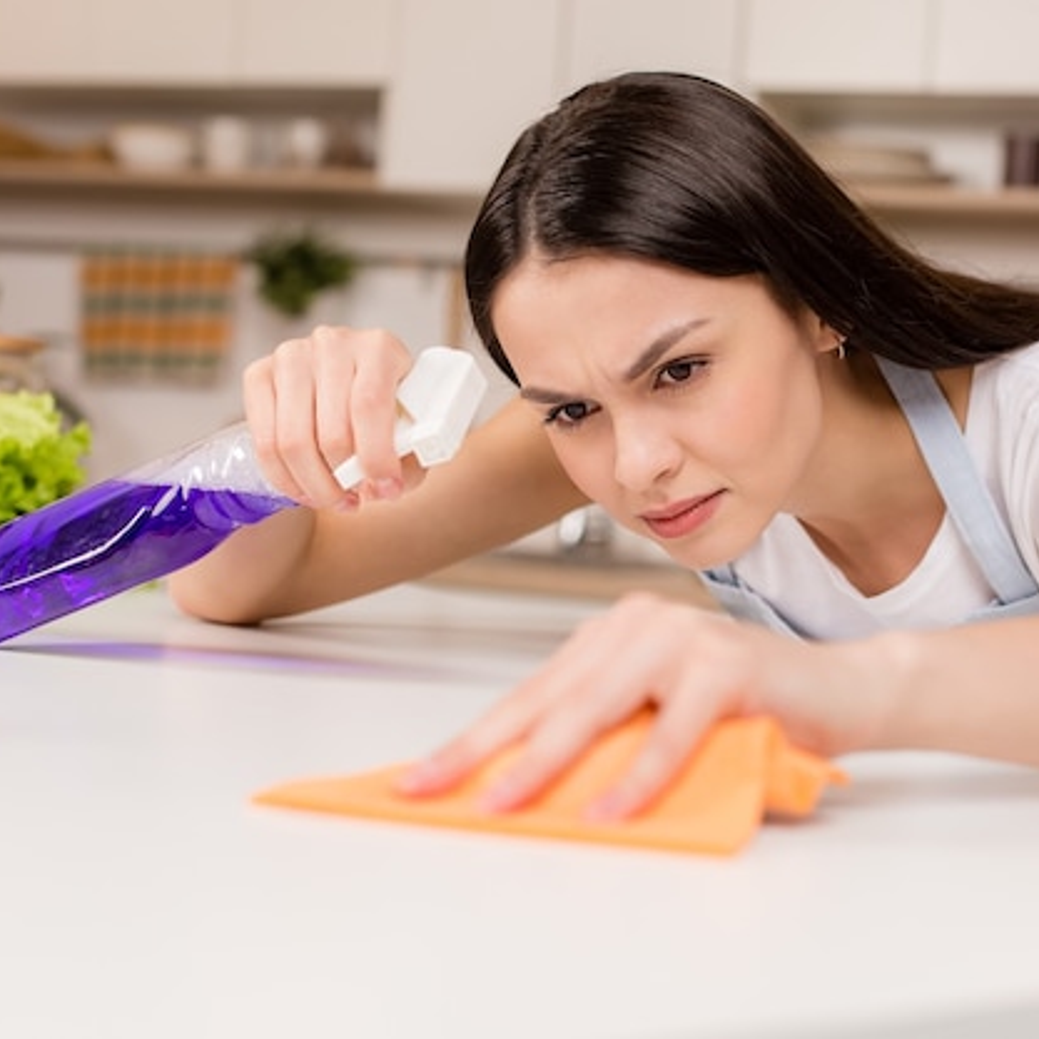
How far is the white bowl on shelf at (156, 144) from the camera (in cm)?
405.9
